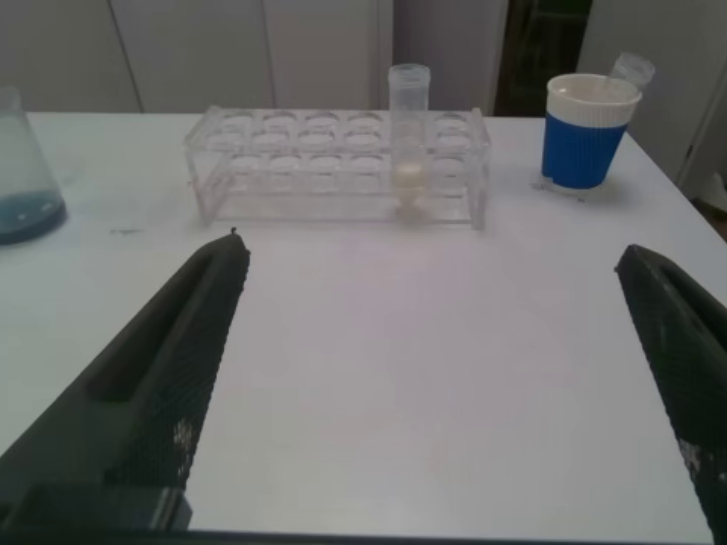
I'm about to grab the blue cup. How wide is it?
(1) 0.010m
(2) 0.035m
(3) 0.019m
(4) 0.063m
Answer:
4
The blue cup — depth?
(1) 0.434m
(2) 0.251m
Answer:
1
How long is the blue cup?
(1) 0.225m
(2) 0.049m
(3) 0.105m
Answer:
3
